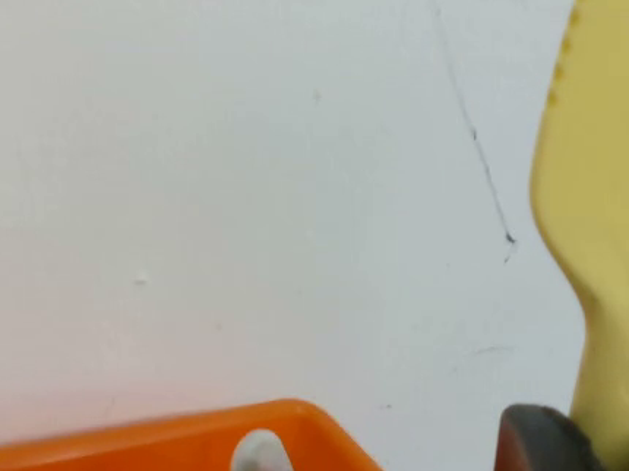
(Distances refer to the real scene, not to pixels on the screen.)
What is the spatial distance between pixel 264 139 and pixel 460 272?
0.089m

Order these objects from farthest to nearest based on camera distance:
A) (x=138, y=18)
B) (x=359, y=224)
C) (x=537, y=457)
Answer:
(x=359, y=224), (x=138, y=18), (x=537, y=457)

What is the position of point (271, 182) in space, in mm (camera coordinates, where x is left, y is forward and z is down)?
(13, 261, -16)

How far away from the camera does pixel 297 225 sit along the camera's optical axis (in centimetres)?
27.0

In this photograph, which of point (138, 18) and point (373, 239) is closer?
point (138, 18)

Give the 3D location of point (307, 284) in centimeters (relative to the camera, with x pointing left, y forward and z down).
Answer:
(0.2, 27.9, 1.6)

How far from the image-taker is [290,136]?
0.851 ft

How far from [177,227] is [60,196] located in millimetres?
35

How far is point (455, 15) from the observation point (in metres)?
0.269

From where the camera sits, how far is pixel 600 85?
0.114 meters

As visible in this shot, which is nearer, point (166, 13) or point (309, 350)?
point (166, 13)

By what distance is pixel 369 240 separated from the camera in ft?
0.929

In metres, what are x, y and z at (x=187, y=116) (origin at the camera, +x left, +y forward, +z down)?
(0.035, 0.244, -0.033)

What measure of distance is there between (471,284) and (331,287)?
54 millimetres

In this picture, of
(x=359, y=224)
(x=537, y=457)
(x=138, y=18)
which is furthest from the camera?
(x=359, y=224)

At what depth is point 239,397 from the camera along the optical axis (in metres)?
0.280

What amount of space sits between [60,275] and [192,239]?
0.039 m

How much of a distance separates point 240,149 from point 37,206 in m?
0.059

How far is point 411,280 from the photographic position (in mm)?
296

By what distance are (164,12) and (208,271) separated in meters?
0.076

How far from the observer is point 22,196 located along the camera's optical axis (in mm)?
230

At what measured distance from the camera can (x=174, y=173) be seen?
9.74 inches
